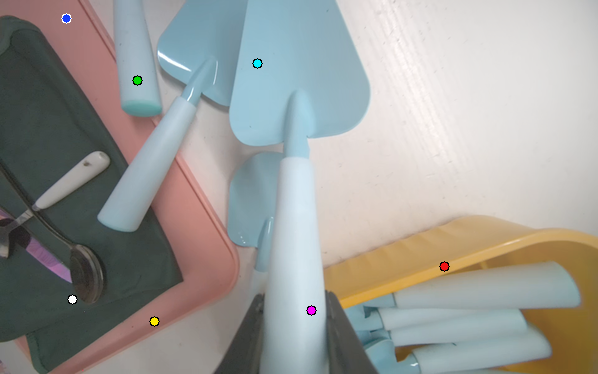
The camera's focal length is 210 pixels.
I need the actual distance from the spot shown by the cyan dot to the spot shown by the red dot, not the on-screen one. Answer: 0.150 metres
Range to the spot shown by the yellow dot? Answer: 0.217 metres
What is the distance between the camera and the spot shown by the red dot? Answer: 0.120 metres
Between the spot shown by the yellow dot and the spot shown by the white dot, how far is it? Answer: 0.084 metres
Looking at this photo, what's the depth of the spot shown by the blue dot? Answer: 0.179 metres
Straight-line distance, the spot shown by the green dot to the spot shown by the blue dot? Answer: 0.104 metres
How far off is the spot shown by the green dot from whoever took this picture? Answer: 0.154 metres
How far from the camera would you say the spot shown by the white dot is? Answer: 0.213 metres
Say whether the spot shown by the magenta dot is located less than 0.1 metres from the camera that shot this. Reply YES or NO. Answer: YES
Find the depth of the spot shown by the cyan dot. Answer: 0.114 metres
